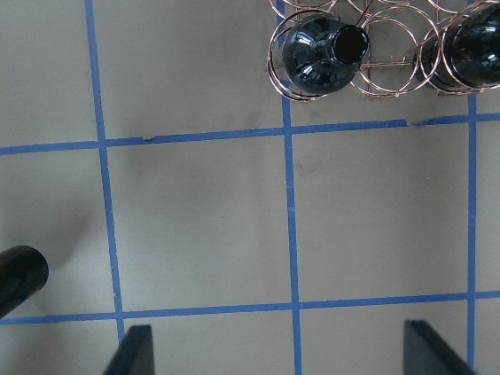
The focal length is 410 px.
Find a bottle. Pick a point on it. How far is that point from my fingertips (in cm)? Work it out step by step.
Where the fingertips would meet: pixel (275, 328), depth: about 16.0 cm
Bottle: pixel (324, 69), depth: about 35.2 cm
Forward = object depth - fingertip depth = 35.2 - 16.0 = 19.2 cm
Right of the fingertips: about 5.7 cm
Down from the fingertips: about -15.2 cm
Total distance = sqrt(forward^2 + right^2 + down^2) = sqrt(19.2^2 + 5.7^2 + (-15.2)^2) = 25.1 cm
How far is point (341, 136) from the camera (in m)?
0.536
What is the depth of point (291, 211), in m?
0.550
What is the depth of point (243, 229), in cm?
55.4
